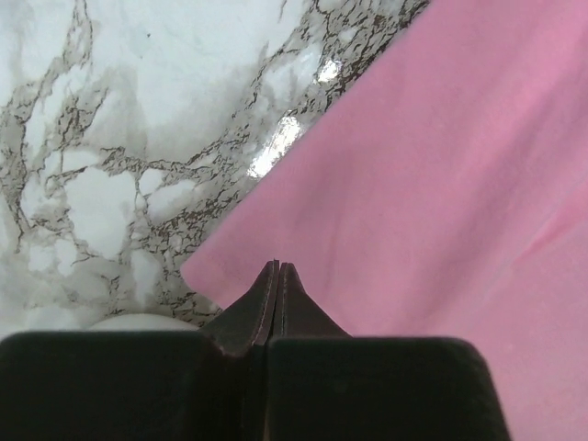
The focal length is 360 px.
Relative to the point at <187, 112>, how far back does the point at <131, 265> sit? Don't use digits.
four centimetres
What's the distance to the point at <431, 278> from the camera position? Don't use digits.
seventeen centimetres
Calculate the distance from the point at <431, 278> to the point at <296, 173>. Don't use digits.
eight centimetres
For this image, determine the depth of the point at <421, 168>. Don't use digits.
fifteen centimetres
